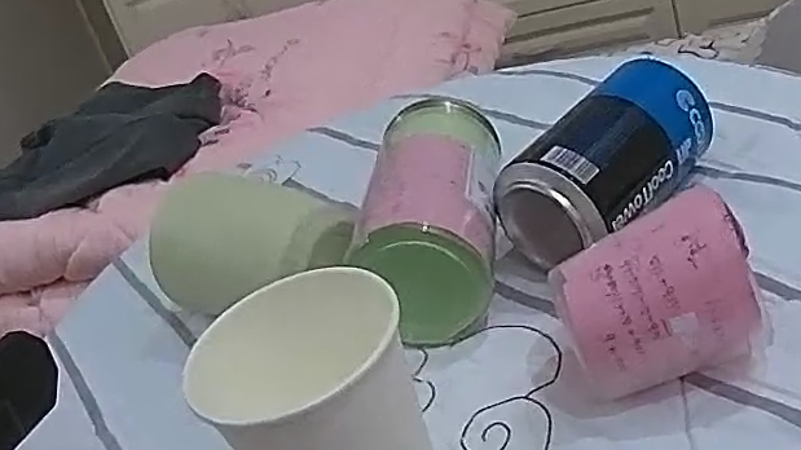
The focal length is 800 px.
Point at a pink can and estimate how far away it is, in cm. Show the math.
Pixel: (656, 303)
Opposite edges: (568, 334), (748, 258)
Size in pixels = sqrt((748 - 568)**2 + (334 - 258)**2) = 195 px
Physical size ~ 6.7 cm
Depth = focal length * physical size / size in pixels = 800 * 6.7 / 195 = 27.5 cm
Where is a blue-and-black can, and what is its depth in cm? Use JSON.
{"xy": [628, 146], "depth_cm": 35.9}
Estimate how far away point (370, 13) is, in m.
1.494
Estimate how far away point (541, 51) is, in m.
2.134
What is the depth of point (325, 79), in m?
1.261
